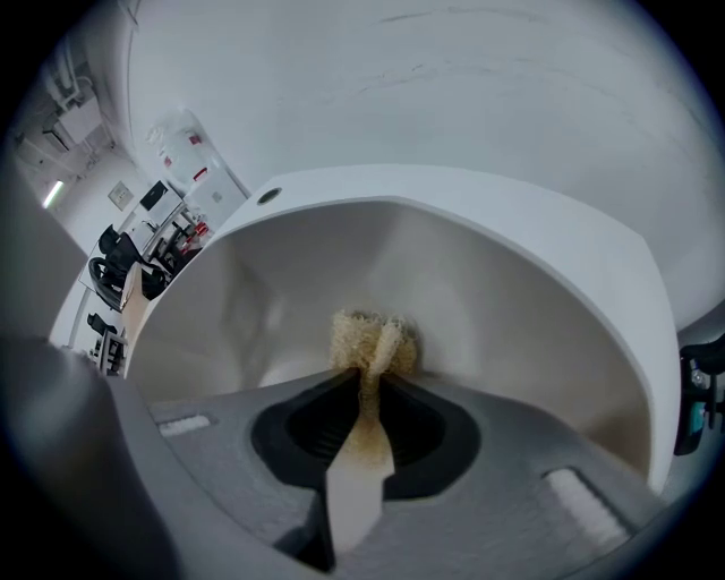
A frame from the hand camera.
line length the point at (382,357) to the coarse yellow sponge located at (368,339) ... 15 mm
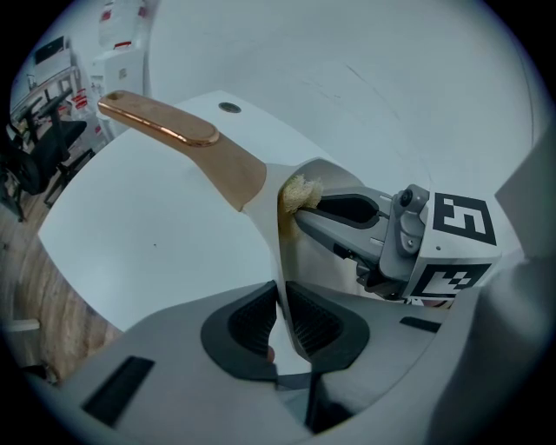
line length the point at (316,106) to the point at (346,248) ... 645 mm
